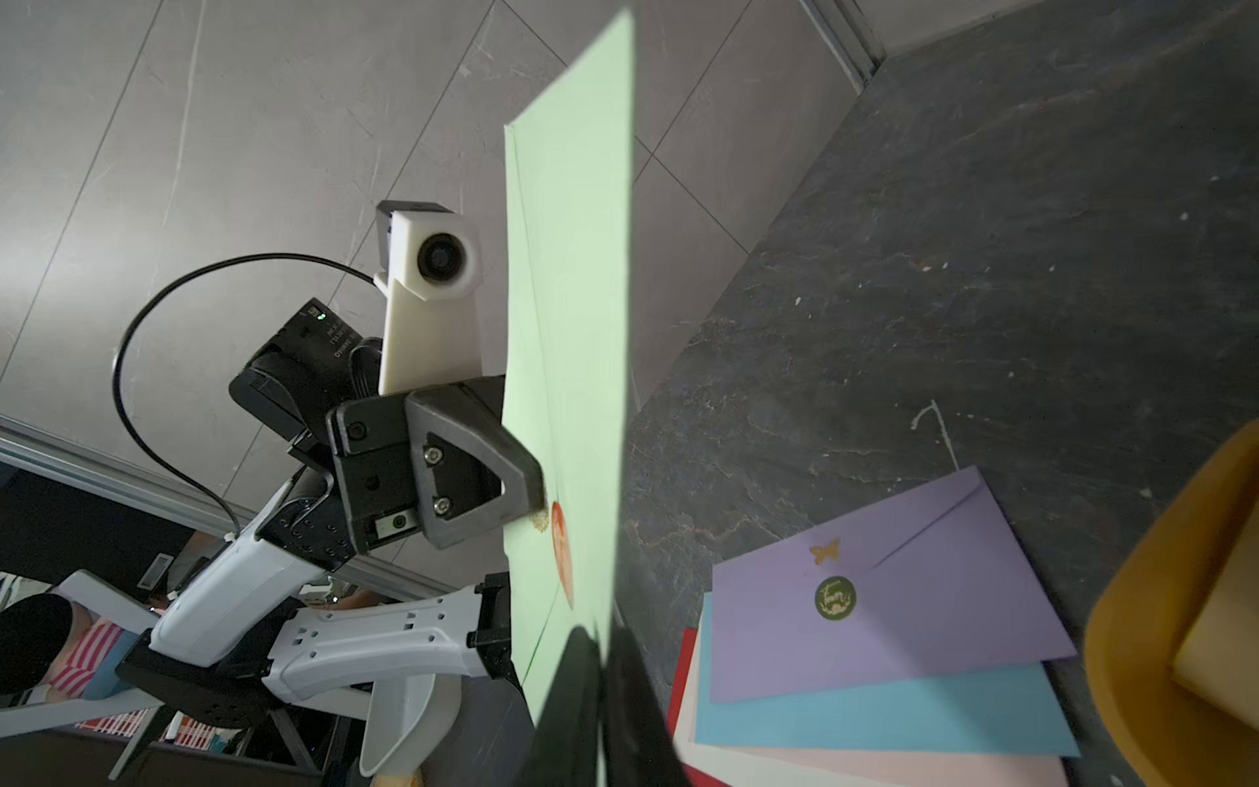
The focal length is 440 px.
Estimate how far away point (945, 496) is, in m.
0.292
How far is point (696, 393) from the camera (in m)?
0.570
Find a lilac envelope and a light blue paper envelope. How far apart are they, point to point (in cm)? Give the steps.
Lilac envelope: at (951, 610), depth ≈ 26.2 cm
Light blue paper envelope: at (990, 711), depth ≈ 23.0 cm
Offset across the image ≈ 3.4 cm
Depth offset = 26.2 − 23.0 = 3.2 cm
Straight-line distance = √(offset across the image² + depth offset²) = √(3.4² + 3.2²) = 4.7 cm
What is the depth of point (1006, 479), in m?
0.271
